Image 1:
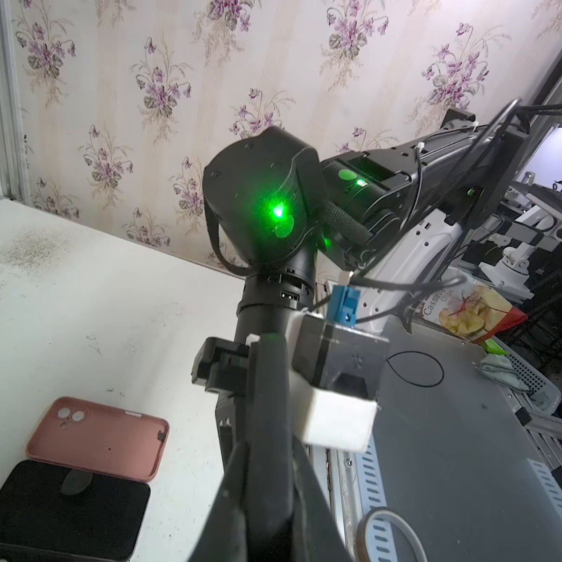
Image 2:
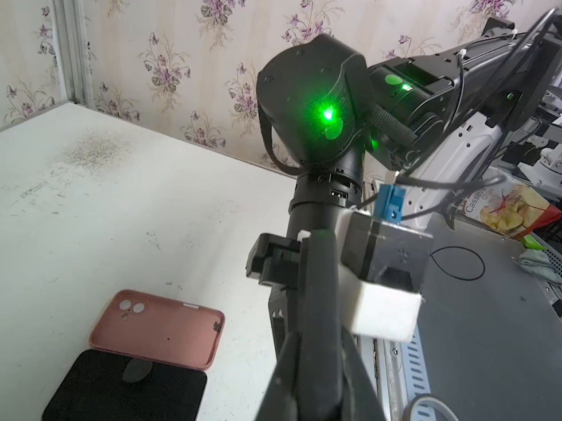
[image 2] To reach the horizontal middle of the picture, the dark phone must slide right.
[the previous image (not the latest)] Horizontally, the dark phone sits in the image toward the left.
